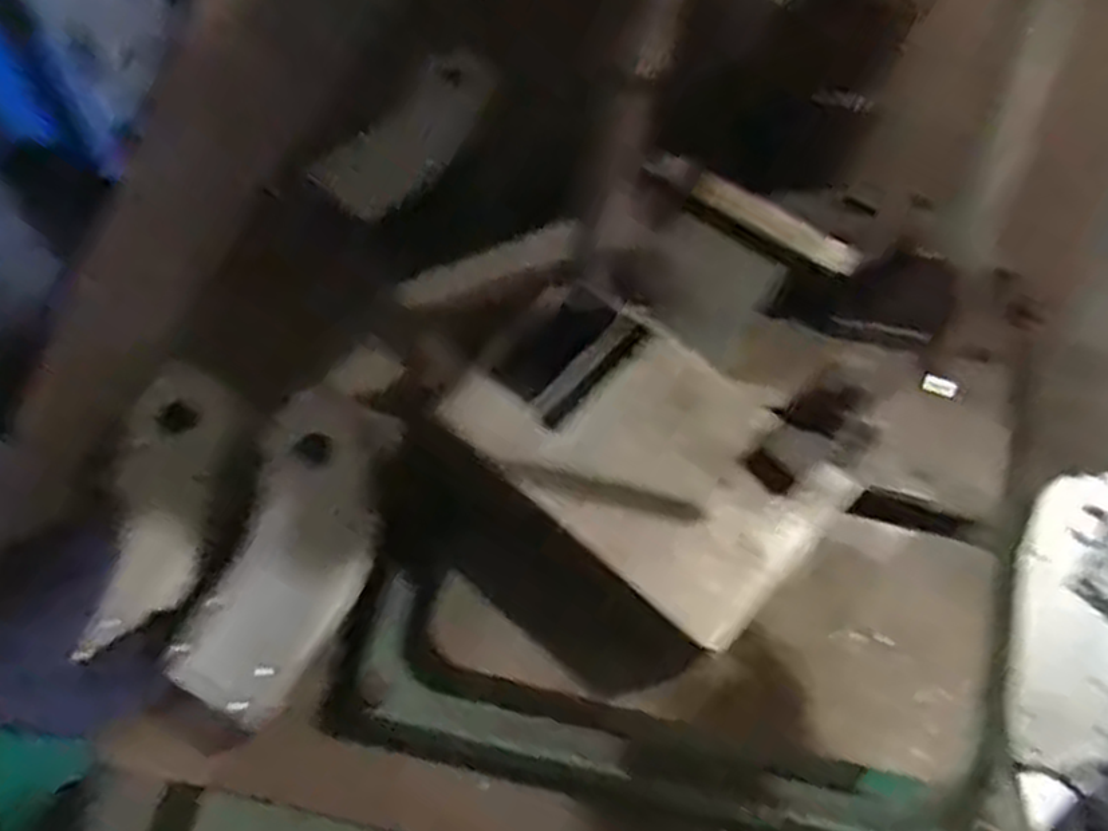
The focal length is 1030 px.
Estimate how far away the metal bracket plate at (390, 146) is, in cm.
74.4
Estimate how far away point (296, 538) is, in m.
0.573
